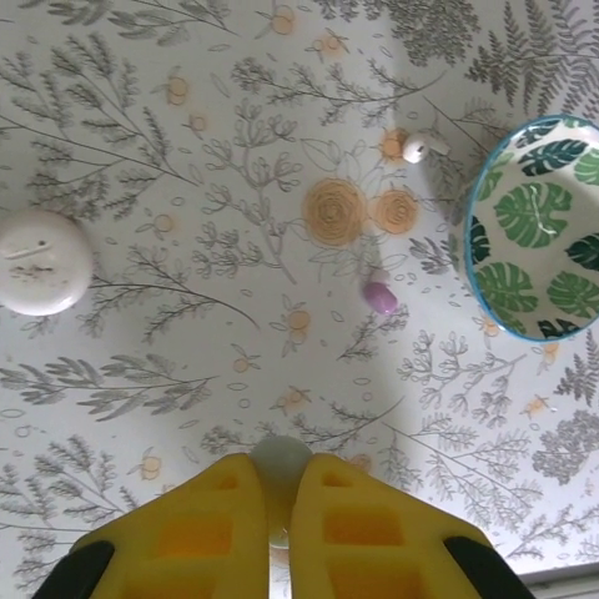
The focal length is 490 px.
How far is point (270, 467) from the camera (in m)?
0.085
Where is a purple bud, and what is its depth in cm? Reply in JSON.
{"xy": [379, 296], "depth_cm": 28.6}
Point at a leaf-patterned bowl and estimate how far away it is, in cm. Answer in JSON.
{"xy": [549, 225], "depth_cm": 31.1}
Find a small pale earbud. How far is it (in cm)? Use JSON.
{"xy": [278, 459], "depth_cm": 8.6}
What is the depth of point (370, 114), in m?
0.281
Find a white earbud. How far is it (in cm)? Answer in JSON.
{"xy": [414, 147], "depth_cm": 28.0}
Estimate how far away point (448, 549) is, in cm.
6.0
